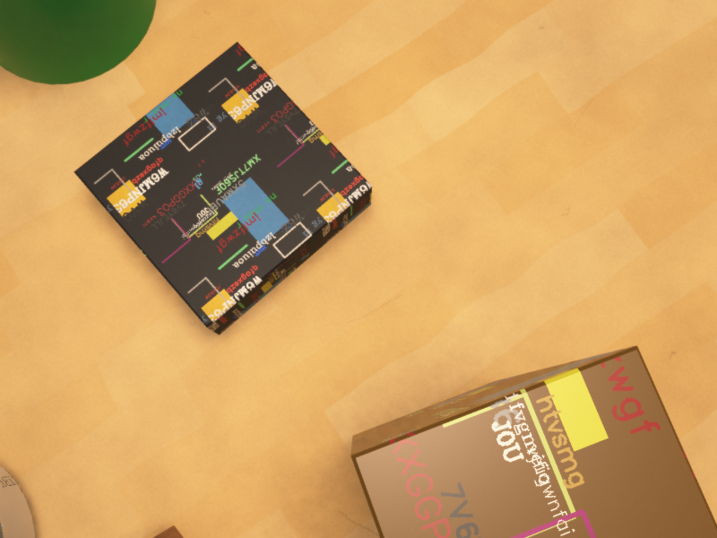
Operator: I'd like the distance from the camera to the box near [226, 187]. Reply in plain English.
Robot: It's about 29.8 centimeters away.
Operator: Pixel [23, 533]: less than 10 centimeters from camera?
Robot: no
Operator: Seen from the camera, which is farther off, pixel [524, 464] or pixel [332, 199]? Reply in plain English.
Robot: It would be pixel [332, 199].
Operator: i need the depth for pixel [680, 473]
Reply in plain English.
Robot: Approximately 14.9 centimeters.
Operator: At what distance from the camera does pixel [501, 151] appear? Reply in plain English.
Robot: Its depth is about 33.1 centimeters.
